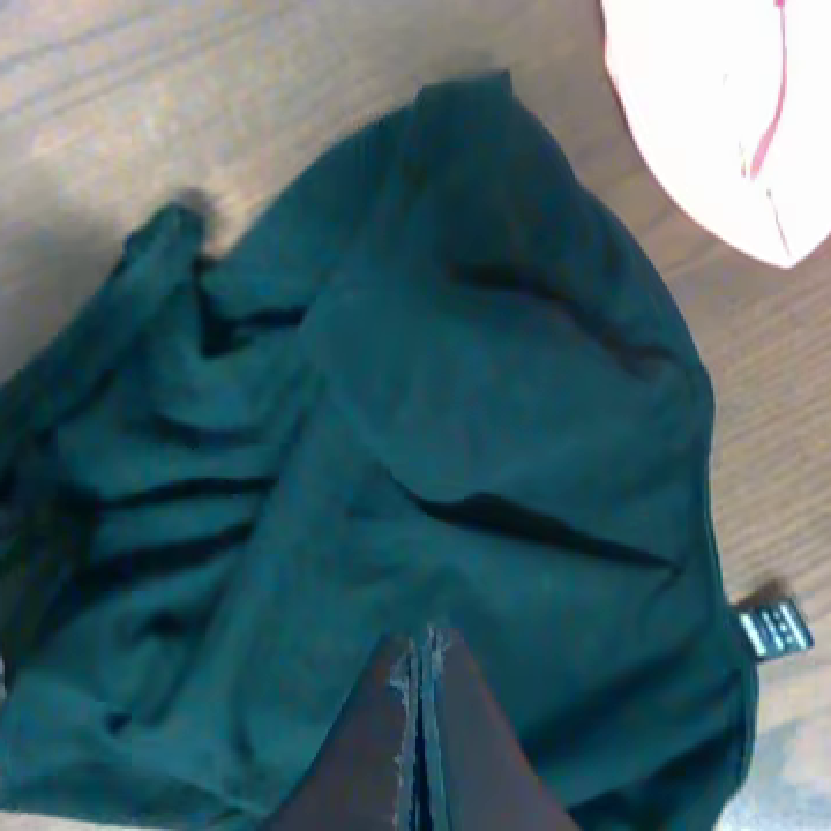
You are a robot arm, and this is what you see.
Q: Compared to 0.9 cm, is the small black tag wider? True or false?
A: True
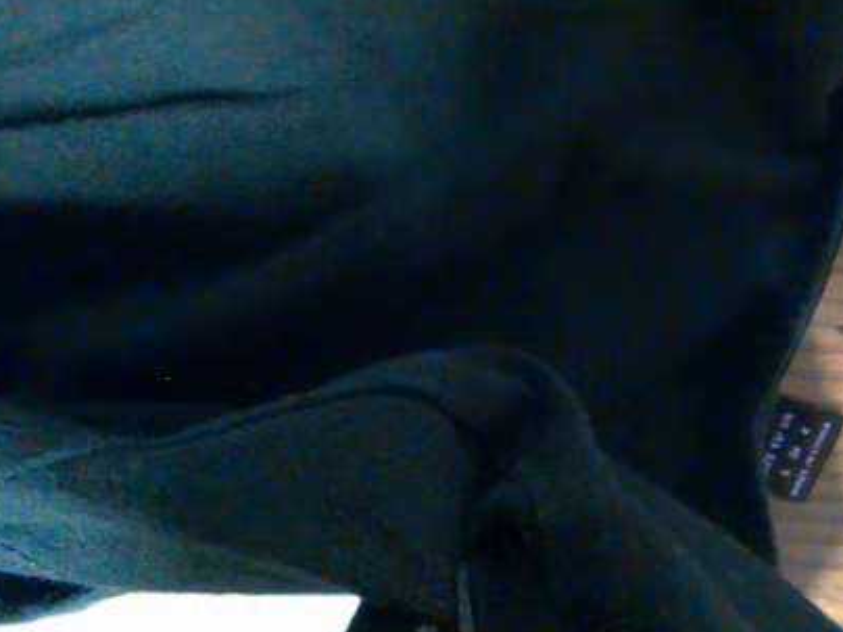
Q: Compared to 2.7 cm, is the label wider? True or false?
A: False
